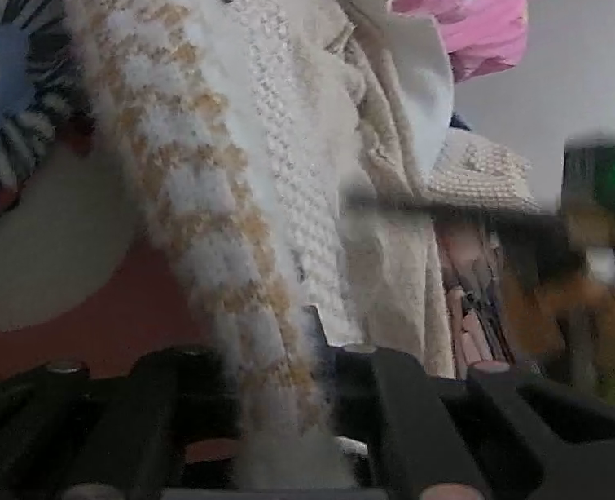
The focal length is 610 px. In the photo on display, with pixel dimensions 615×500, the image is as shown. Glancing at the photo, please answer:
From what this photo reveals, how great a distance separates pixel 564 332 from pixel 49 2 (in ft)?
1.127

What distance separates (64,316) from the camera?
0.216 meters

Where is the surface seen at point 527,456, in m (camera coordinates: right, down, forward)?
(0.029, 0.028, 0.073)

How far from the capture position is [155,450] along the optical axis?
7.4cm

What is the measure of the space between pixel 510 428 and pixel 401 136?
57.1 cm

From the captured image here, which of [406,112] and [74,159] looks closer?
[74,159]

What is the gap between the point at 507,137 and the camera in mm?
2044

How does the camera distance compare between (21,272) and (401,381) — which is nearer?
(401,381)

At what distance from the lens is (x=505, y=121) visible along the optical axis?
2079mm

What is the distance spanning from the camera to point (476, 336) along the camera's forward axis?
30.38 inches

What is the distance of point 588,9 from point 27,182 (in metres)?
2.495

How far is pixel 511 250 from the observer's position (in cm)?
36.3

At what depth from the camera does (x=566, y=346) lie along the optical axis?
371 millimetres

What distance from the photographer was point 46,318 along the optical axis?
0.211 metres

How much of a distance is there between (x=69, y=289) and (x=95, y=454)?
0.152m

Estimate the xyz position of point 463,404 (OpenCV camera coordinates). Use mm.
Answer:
(25, 25, 95)

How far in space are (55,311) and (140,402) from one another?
143mm

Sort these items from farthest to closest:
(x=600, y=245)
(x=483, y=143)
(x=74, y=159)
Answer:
1. (x=483, y=143)
2. (x=600, y=245)
3. (x=74, y=159)

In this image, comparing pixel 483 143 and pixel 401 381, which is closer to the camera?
pixel 401 381

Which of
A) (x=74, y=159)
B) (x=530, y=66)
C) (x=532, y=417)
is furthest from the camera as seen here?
(x=530, y=66)

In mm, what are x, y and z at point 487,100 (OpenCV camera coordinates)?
(677, -542, 2155)

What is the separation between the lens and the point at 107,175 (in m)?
0.205

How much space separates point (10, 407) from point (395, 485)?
57 mm
